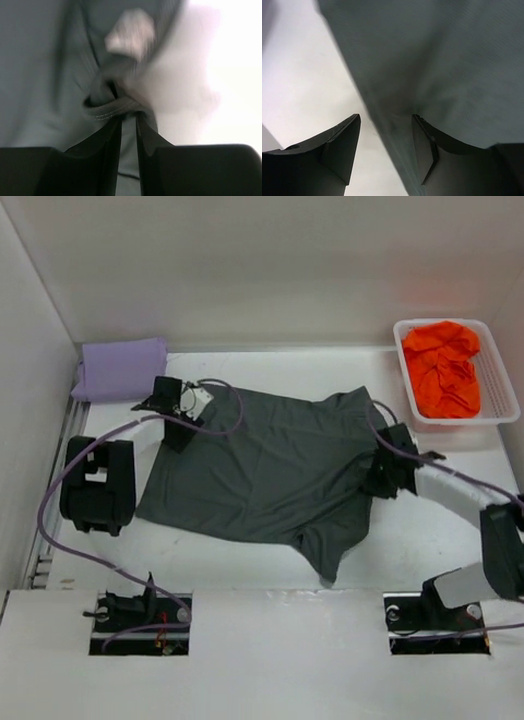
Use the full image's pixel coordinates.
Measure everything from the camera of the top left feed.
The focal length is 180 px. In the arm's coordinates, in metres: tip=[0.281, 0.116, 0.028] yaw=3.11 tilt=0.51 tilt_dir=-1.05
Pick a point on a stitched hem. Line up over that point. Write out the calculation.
Stitched hem: at (109, 109)
Going straight down, the gripper lands at: (130, 111)
Error right in the picture ≈ -0.018 m
Error up in the picture ≈ 0.002 m
Picture right, in the arm's axes = (cos(yaw), sin(yaw)) = (cos(3.11), sin(3.11)) = (-1.000, 0.032)
Picture up, in the arm's axes = (-sin(yaw), cos(yaw)) = (-0.032, -1.000)
Move = error right · picture right + error up · picture up = -0.018 · (-1.000, 0.032) + 0.002 · (-0.032, -1.000) = (0.018, -0.003) m
Goal = tip + move = (0.281, 0.116) + (0.018, -0.003) = (0.299, 0.113) m
Length of the move = √(0.018² + (-0.003)²) = 0.018 m
Lined up to begin with (within 0.02 m)? 0.018 < 0.02, so yes
